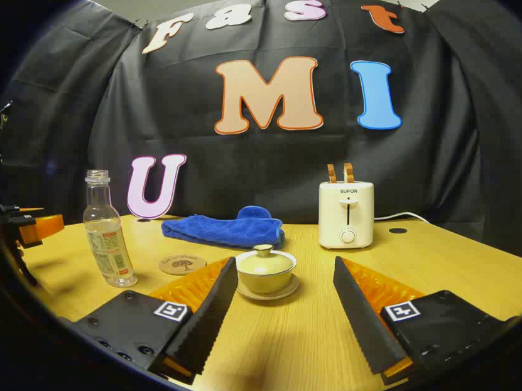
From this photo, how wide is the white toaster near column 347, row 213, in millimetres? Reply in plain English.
Side to side, the width of the white toaster near column 347, row 213 is about 125 millimetres.
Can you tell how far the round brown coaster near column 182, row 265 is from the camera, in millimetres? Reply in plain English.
The round brown coaster near column 182, row 265 has a depth from the camera of 310 millimetres.
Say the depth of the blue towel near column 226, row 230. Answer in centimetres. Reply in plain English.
From where the picture was taken, the blue towel near column 226, row 230 is about 50.1 centimetres away.
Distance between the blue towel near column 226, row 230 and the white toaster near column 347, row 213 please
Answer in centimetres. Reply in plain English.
The distance of the blue towel near column 226, row 230 from the white toaster near column 347, row 213 is about 31.3 centimetres.
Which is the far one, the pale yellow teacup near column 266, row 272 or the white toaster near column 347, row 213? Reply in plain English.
Seen from the camera, of the pale yellow teacup near column 266, row 272 and the white toaster near column 347, row 213 the further one is the white toaster.
